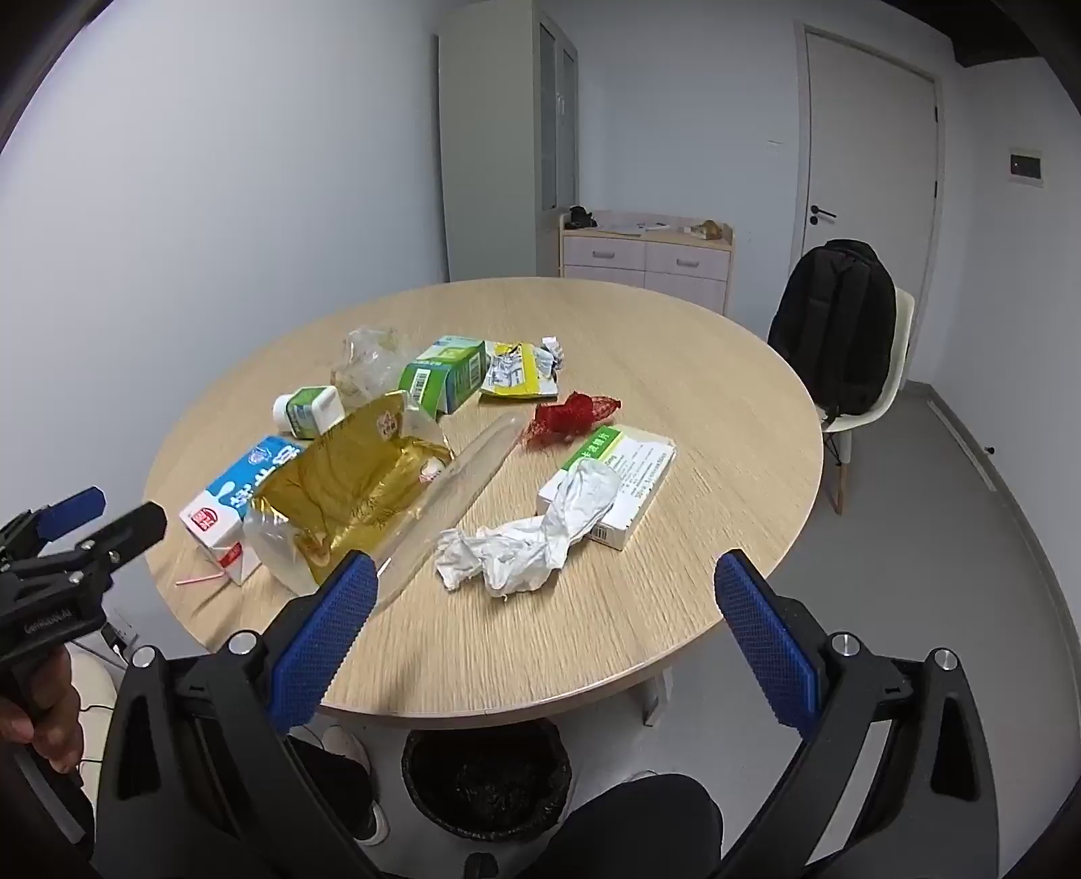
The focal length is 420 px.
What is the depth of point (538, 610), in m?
0.209
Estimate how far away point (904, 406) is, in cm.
181.2
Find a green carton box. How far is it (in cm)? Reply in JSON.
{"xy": [444, 376], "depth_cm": 34.6}
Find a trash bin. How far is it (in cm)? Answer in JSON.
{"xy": [500, 782], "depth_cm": 61.8}
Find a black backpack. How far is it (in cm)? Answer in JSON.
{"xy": [835, 318], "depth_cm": 82.6}
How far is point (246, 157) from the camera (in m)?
0.604
